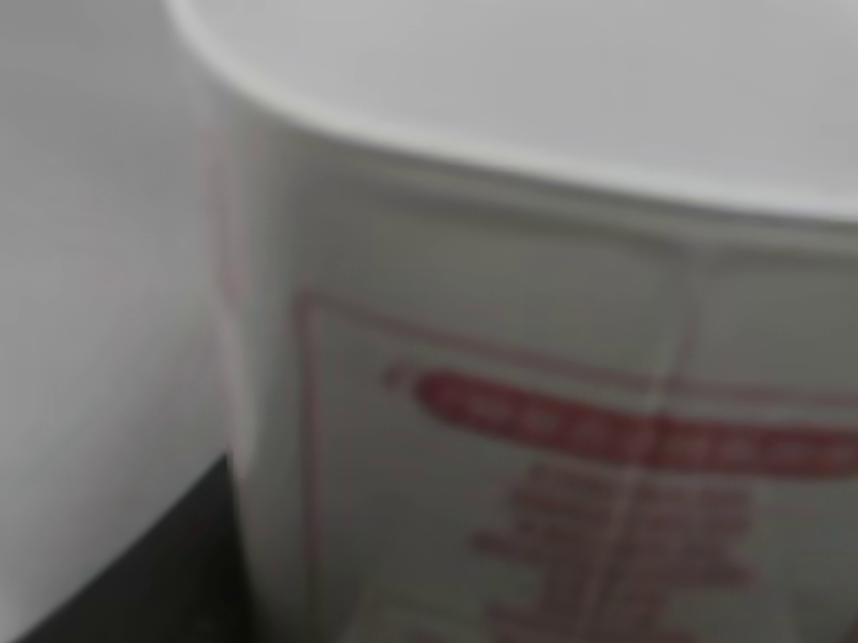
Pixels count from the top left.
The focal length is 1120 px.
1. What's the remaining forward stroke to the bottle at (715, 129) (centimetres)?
6.7 centimetres.
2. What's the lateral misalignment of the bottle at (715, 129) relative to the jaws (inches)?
It comes to 1.1 inches right.
